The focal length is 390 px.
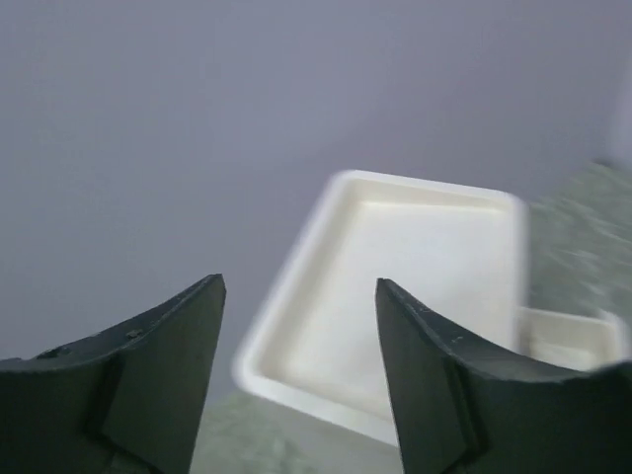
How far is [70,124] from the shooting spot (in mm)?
329

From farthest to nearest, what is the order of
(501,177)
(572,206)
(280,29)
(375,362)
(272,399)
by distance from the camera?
(572,206) → (501,177) → (280,29) → (375,362) → (272,399)

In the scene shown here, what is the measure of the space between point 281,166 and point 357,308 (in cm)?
18.8

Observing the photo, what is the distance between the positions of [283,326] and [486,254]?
0.201m

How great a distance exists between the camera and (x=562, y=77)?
0.575 metres

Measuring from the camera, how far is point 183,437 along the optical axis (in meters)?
0.106

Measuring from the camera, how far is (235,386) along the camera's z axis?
1.980 ft

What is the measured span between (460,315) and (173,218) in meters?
0.305

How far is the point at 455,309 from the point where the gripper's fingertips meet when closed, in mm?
228

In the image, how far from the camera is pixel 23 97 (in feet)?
0.995

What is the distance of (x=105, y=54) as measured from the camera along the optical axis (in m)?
0.312

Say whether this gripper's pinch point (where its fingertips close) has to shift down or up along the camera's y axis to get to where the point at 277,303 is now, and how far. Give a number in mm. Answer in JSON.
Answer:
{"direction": "down", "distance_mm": 39}

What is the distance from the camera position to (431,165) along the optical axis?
1.803ft

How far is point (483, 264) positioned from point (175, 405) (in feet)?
1.060

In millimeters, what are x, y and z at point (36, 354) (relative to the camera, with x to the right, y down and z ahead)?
(-314, 129, 431)

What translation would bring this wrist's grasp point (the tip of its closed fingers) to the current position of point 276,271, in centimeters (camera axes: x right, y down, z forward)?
(-4.5, 2.5, 37.7)

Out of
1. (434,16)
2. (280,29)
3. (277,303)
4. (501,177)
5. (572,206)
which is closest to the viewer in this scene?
(277,303)

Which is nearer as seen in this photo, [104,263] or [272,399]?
[272,399]

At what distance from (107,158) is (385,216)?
0.289 metres

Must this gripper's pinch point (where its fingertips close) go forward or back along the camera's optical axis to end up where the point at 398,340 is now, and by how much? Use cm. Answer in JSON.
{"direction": "back", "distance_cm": 3.7}

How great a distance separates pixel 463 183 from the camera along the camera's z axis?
602 mm

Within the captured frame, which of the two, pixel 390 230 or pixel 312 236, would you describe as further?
pixel 390 230

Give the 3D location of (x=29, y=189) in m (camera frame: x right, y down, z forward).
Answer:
(-0.255, -0.045, 0.342)

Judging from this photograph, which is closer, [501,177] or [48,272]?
[48,272]

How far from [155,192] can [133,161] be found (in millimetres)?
38

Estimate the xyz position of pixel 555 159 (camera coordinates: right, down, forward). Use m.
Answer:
(0.428, -0.142, 0.681)

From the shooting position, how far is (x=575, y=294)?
1.865ft
